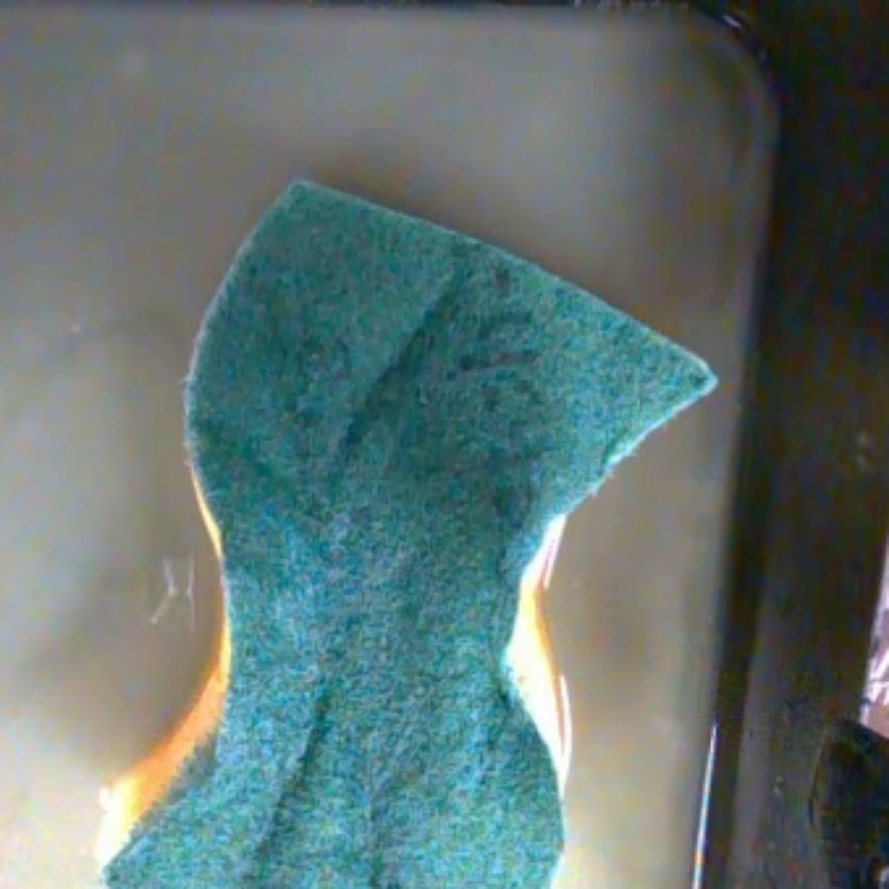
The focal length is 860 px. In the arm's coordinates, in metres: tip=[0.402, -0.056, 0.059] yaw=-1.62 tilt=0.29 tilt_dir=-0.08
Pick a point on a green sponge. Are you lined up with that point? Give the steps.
Green sponge: pixel (399, 536)
Spot straight below the gripper: (386, 657)
Gap right in the picture ≈ 0.002 m
Gap up in the picture ≈ 0.019 m
Picture right, in the arm's axes = (cos(yaw), sin(yaw)) = (cos(-1.62), sin(-1.62)) = (-0.049, -0.999)
Picture up, in the arm's axes = (-sin(yaw), cos(yaw)) = (0.999, -0.049)
Move = gap right × picture right + gap up × picture up = 0.002 × (-0.049, -0.999) + 0.019 × (0.999, -0.049) = (0.019, -0.003) m
New position = tip + move = (0.402, -0.056) + (0.019, -0.003) = (0.421, -0.059) m
Distance to move = √(0.019² + (-0.003)²) = 0.019 m
Lined up (within 0.02 m)? 0.019 < 0.02, so yes
